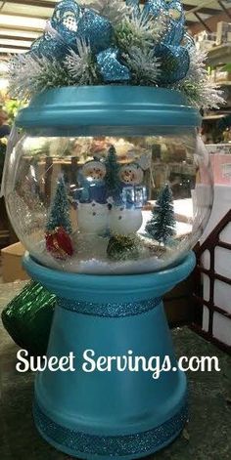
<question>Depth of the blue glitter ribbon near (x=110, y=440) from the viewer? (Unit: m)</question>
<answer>Roughly 0.733 m</answer>
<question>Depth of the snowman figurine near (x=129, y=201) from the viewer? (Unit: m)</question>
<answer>Roughly 0.721 m</answer>
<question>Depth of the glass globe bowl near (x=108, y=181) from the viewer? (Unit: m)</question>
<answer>Roughly 0.723 m</answer>
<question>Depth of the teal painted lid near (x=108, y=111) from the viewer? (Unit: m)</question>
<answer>Roughly 0.660 m</answer>
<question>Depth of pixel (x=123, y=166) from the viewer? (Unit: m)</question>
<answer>Roughly 0.721 m</answer>
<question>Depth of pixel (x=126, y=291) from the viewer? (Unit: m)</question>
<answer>Roughly 0.693 m</answer>
